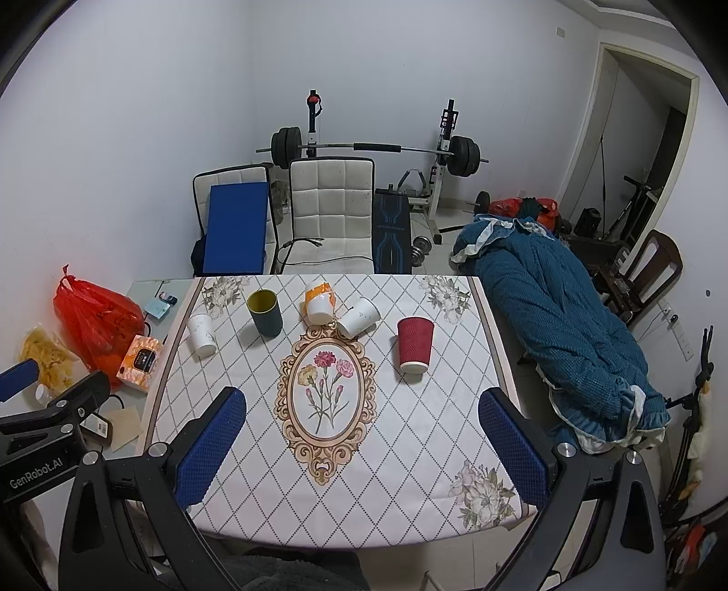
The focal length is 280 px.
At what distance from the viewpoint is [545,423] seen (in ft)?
3.833

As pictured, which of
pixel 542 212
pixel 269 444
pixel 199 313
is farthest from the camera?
pixel 542 212

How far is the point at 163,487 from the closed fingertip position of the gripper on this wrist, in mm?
97

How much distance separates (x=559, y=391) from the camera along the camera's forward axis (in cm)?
100.8

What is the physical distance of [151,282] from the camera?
76.4cm

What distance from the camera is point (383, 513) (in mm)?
418

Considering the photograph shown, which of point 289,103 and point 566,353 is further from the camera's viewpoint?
point 289,103

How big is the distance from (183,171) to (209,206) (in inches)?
9.06

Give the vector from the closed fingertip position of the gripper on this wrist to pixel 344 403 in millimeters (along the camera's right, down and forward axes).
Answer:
(-36, 161, 434)

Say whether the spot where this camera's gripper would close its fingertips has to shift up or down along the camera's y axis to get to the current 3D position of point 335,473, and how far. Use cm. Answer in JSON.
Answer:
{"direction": "down", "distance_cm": 27.7}

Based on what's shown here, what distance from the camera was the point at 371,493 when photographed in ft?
1.457

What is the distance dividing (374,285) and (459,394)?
37.5 centimetres

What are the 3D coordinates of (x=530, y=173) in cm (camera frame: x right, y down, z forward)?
(164.7, -131.6, 213.9)

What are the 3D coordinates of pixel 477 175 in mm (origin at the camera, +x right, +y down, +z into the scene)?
(1067, -1227, 2220)

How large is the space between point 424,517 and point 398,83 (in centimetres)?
240.0

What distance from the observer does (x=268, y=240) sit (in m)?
1.300

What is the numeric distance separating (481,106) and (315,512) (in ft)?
8.578

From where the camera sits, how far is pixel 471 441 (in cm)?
51.0

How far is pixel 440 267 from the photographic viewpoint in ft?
6.341

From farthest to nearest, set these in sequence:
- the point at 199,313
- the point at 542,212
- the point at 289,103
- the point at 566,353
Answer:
the point at 542,212 → the point at 289,103 → the point at 566,353 → the point at 199,313

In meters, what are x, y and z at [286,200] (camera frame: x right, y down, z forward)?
(-0.667, -0.972, 2.330)

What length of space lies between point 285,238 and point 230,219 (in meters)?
0.515

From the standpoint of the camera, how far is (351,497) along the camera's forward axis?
43.7 cm

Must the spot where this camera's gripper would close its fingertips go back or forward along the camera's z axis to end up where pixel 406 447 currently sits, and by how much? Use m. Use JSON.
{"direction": "forward", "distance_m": 0.376}

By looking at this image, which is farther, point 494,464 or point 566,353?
point 566,353

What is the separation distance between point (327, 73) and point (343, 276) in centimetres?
179.4
